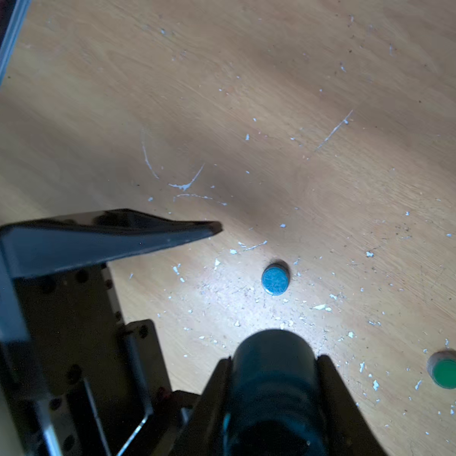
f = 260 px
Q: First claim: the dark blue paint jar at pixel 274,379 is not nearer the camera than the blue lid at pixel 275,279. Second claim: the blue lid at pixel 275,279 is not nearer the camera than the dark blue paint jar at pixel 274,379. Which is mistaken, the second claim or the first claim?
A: the first claim
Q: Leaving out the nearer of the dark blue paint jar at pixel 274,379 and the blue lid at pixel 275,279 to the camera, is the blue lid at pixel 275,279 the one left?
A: yes
